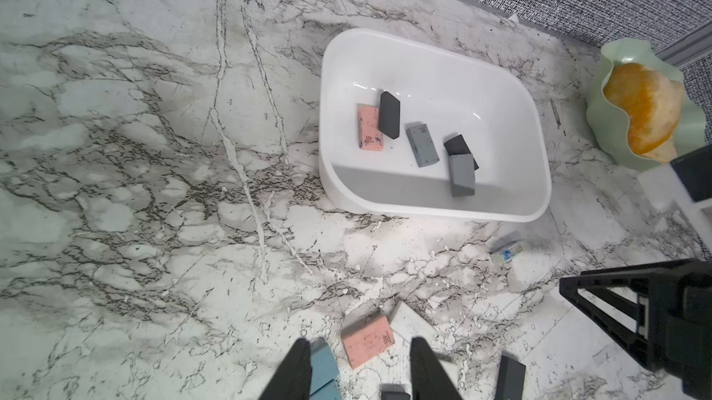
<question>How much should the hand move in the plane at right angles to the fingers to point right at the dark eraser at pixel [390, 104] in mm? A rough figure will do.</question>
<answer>Right: 37 mm; up: 29 mm</answer>
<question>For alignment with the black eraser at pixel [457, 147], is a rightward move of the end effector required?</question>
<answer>Yep</answer>
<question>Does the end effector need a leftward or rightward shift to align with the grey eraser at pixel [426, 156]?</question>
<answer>Right</answer>
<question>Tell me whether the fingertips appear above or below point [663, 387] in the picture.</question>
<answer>Above</answer>
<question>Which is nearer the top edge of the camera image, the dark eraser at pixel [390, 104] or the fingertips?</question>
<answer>The dark eraser at pixel [390, 104]</answer>
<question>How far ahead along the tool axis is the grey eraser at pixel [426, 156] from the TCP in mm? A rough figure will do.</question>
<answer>Roughly 228 mm</answer>
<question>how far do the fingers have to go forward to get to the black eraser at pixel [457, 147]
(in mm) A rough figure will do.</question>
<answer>Roughly 248 mm</answer>
